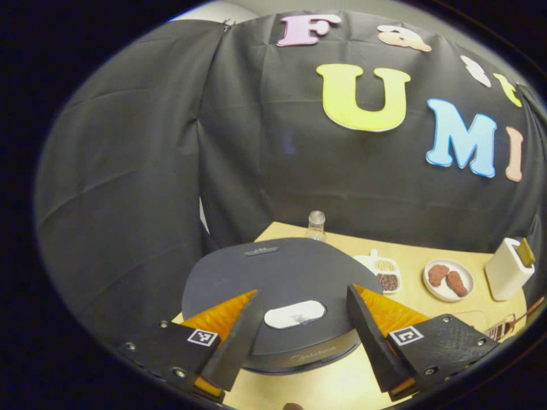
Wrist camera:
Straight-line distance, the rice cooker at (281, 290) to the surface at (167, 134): thirty inches.
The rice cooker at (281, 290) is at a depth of seven inches.
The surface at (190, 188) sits twenty-nine inches from the camera.
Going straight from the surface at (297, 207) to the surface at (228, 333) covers twenty-eight inches.
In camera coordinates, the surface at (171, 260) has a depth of twenty-six inches.
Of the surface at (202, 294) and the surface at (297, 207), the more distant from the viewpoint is the surface at (297, 207).
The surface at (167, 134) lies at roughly twenty-four inches from the camera.
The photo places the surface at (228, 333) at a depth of three inches.
